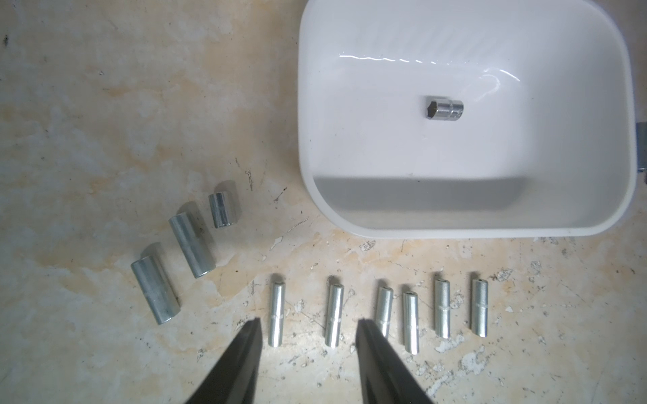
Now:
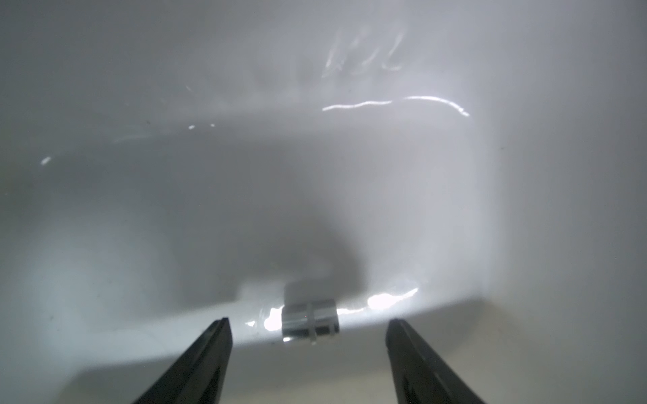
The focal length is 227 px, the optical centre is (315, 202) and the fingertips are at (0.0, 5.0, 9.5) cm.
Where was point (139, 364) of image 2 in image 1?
[348, 178]
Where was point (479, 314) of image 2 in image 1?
[523, 185]
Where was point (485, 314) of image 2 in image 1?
[526, 185]
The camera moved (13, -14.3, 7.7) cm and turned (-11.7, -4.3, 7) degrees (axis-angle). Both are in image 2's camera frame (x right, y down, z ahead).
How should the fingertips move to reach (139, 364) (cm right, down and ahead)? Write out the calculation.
Same point in image 1: (348, 178)
Lens distortion: small
With the camera's turn undone = (348, 178) rotated by (11.7, 4.3, -7) degrees = (361, 124)
Parallax in y = 124 − 364 = -240 px
Pixels from centre = 124 − 202 = -78 px
Depth = (focal length × move down − pixels from centre × move ahead) ÷ parallax = (227 × (-14.3) − (-78) × 7.7) ÷ (-240) = (-3246.1 − (-600.6)) ÷ (-240) = -2645.5 ÷ (-240) = 11.0 cm
Right of the camera ≈ -8.6 cm
Down from the camera ≈ 7.4 cm
Offset = (right, down, depth) − fingertips = (-8.6, 7.4, 11.0) − (0.0, 5.0, 9.5) = (-8.6, 2.4, 1.5) cm
Is that point where the fingertips would close? no
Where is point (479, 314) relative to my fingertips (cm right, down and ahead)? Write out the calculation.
Same point in image 1: (523, 185)
Lens distortion: small
With the camera's turn undone = (523, 185) rotated by (11.7, 4.3, -7) degrees = (562, 103)
Parallax in y = 103 − 314 = -211 px
Pixels from centre = 103 − 202 = -99 px
Depth = (focal length × move down − pixels from centre × move ahead) ÷ parallax = (227 × (-14.3) − (-99) × 7.7) ÷ (-211) = (-3246.1 − (-762.3)) ÷ (-211) = -2483.8 ÷ (-211) = 11.8 cm
Right of the camera ≈ 8.5 cm
Down from the camera ≈ 5.5 cm
Offset = (right, down, depth) − fingertips = (8.5, 5.5, 11.8) − (0.0, 5.0, 9.5) = (8.5, 0.5, 2.3) cm
Is that point where the fingertips would close? no
